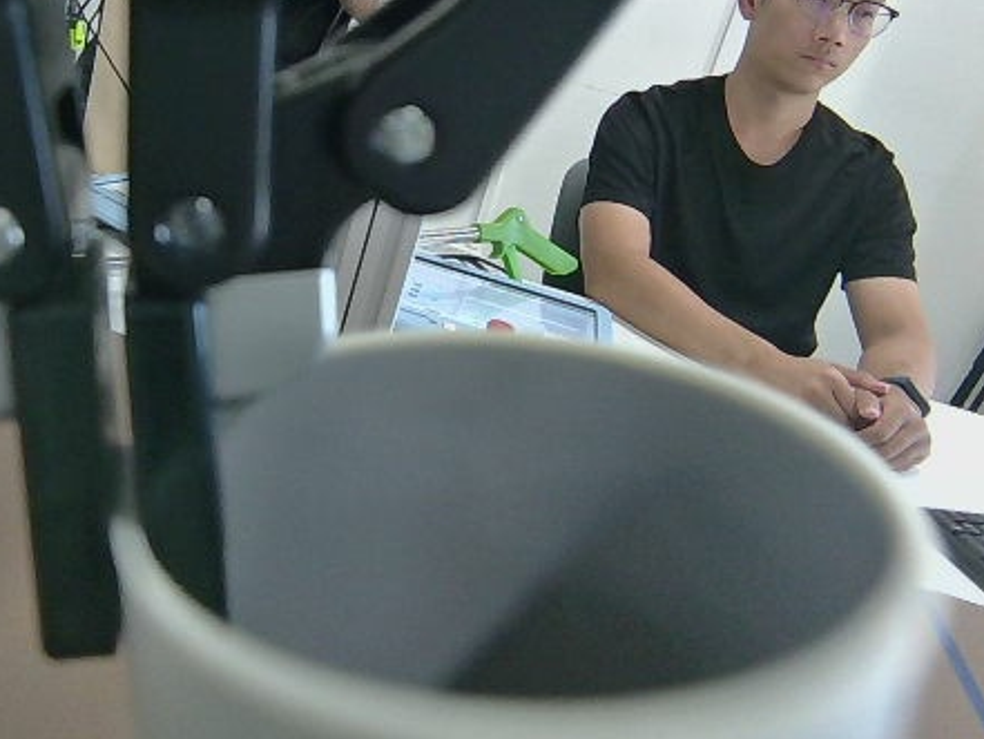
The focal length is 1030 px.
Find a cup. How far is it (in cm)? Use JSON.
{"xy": [534, 557], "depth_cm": 15.5}
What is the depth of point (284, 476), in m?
0.144
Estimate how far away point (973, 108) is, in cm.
235.1
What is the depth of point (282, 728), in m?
0.079
